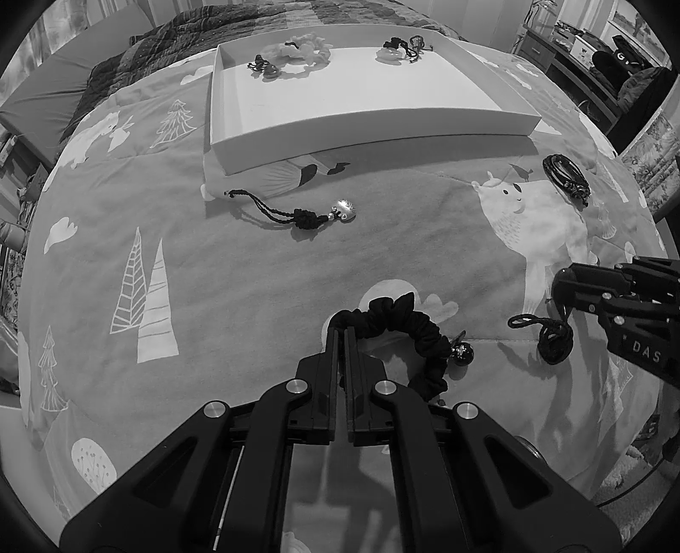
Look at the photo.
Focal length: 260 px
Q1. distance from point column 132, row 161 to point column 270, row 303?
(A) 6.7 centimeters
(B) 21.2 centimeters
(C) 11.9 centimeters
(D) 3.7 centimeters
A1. (B) 21.2 centimeters

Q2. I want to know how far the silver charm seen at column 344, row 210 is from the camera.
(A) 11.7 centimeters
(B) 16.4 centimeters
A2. (B) 16.4 centimeters

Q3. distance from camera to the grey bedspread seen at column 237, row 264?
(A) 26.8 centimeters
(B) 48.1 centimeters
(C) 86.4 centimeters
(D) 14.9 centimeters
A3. (D) 14.9 centimeters

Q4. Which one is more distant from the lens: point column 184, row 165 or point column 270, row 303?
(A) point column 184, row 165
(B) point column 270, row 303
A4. (A) point column 184, row 165

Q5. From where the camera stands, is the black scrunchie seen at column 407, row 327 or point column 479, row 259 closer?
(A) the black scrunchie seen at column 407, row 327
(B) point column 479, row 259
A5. (A) the black scrunchie seen at column 407, row 327

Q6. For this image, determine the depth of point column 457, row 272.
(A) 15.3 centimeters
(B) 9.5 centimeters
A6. (A) 15.3 centimeters

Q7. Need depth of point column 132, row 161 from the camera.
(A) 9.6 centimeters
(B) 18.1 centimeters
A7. (B) 18.1 centimeters

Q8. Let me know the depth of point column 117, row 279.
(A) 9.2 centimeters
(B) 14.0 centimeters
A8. (B) 14.0 centimeters

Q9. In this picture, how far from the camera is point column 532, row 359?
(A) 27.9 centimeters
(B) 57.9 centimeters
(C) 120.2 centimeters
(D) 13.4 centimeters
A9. (D) 13.4 centimeters

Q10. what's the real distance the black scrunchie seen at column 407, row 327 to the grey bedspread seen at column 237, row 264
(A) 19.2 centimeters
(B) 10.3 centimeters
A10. (B) 10.3 centimeters

